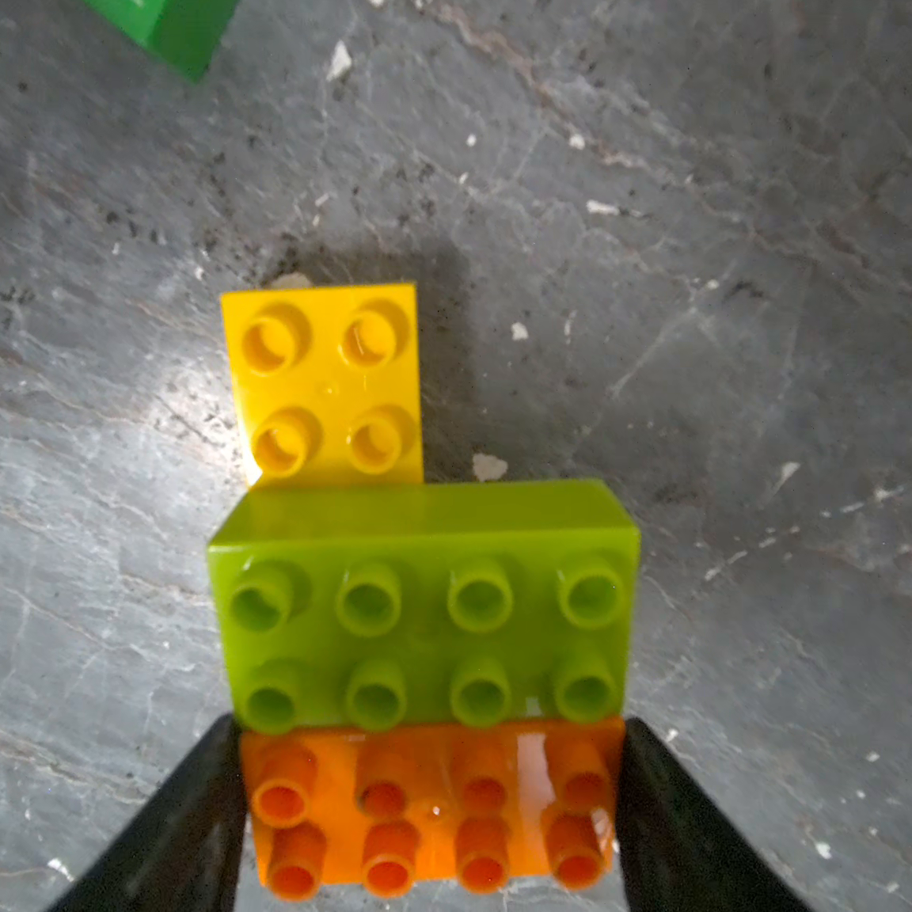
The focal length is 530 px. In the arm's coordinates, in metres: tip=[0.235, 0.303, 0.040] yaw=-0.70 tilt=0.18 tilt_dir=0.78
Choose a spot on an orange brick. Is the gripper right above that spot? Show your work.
Orange brick: at (427, 810)
Spot straight below the gripper: (442, 742)
Offset right in the picture ≈ -0.002 m
Offset up in the picture ≈ -0.007 m
Picture right, in the arm's axes = (cos(yaw), sin(yaw)) = (cos(-0.70), sin(-0.70)) = (0.765, -0.644)
Picture up, in the arm's axes = (-sin(yaw), cos(yaw)) = (0.644, 0.765)
Move = offset right * picture right + offset up * picture up = -0.002 * (0.765, -0.644) + (-0.007) * (0.644, 0.765) = (-0.006, -0.004) m
New position = tip + move = (0.235, 0.303) + (-0.006, -0.004) = (0.229, 0.299) m
Length of the move = sqrt((-0.006)^2 + (-0.004)^2) = 0.007 m
Lined up (within 0.02 m)? 0.007 < 0.02, so yes
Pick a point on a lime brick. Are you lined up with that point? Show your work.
Lime brick: at (424, 602)
Spot straight below the gripper: (442, 742)
Offset right in the picture ≈ -0.003 m
Offset up in the picture ≈ 0.030 m
Picture right, in the arm's axes = (cos(yaw), sin(yaw)) = (cos(-0.70), sin(-0.70)) = (0.765, -0.644)
Picture up, in the arm's axes = (-sin(yaw), cos(yaw)) = (0.644, 0.765)
Move = offset right * picture right + offset up * picture up = -0.003 * (0.765, -0.644) + 0.030 * (0.644, 0.765) = (0.017, 0.025) m
New position = tip + move = (0.235, 0.303) + (0.017, 0.025) = (0.252, 0.328) m
Length of the move = sqrt(0.017^2 + 0.025^2) = 0.030 m
Lined up (within 0.02 m)? 0.030 >= 0.02, so no
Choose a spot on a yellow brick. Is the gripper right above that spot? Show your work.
Yellow brick: at (327, 380)
Spot straight below the gripper: (442, 742)
Offset right in the picture ≈ -0.020 m
Offset up in the picture ≈ 0.059 m
Picture right, in the arm's axes = (cos(yaw), sin(yaw)) = (cos(-0.70), sin(-0.70)) = (0.765, -0.644)
Picture up, in the arm's axes = (-sin(yaw), cos(yaw)) = (0.644, 0.765)
Move = offset right * picture right + offset up * picture up = -0.020 * (0.765, -0.644) + 0.059 * (0.644, 0.765) = (0.023, 0.058) m
New position = tip + move = (0.235, 0.303) + (0.023, 0.058) = (0.258, 0.361) m
Length of the move = sqrt(0.023^2 + 0.058^2) = 0.062 m
Lined up (within 0.02 m)? 0.062 >= 0.02, so no
